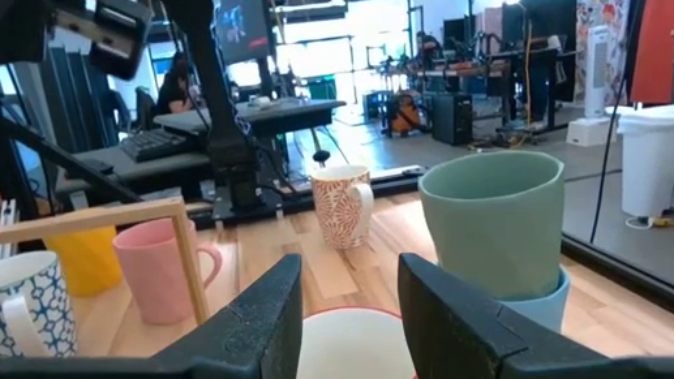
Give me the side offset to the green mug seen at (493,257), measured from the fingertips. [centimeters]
For the fingers to line up with the green mug seen at (493,257), the hand should shift 9.8 cm to the right.
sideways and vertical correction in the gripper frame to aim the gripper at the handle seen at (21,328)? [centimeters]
The alignment correction needed for the handle seen at (21,328) in the gripper frame is 26.4 cm to the left and 17.8 cm down.
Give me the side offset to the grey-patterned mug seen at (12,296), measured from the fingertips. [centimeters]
For the fingers to line up with the grey-patterned mug seen at (12,296), the hand should shift 27.4 cm to the left.
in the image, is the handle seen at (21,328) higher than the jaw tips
No.
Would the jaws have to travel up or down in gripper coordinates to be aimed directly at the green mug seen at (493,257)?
In gripper coordinates, pointing straight at the green mug seen at (493,257) requires the gripper to move down.
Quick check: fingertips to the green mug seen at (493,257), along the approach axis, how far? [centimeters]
The axial distance from the jaws to the green mug seen at (493,257) is 13.5 cm.
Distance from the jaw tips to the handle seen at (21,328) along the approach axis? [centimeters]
The approach depth from the fingertips to the handle seen at (21,328) is about 20.2 cm.
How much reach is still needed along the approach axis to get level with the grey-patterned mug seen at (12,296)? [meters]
The grey-patterned mug seen at (12,296) lies ahead of the gripper tips, along the gripper axis, by 0.214 m.
